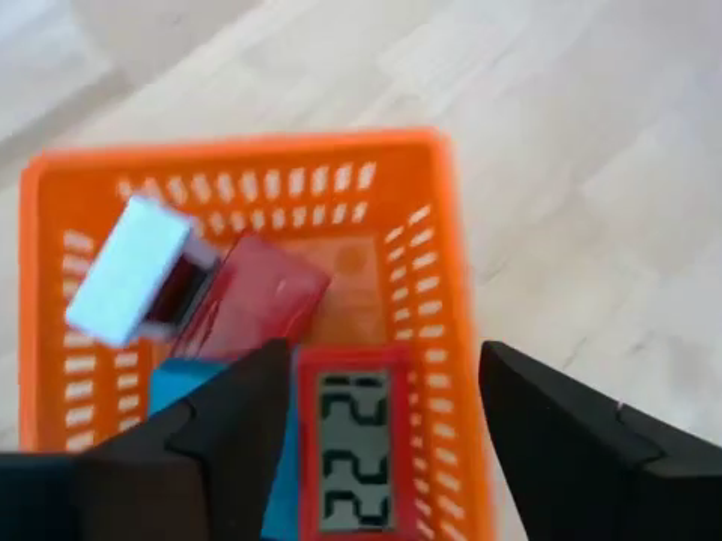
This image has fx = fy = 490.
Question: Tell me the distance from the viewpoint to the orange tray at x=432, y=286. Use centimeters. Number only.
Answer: 14.6

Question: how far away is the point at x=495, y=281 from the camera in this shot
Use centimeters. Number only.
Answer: 18.8

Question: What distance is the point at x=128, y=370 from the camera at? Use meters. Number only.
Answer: 0.155

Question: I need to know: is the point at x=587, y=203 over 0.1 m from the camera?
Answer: yes

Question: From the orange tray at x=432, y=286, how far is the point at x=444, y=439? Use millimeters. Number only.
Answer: 45

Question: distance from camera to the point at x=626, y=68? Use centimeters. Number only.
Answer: 20.8

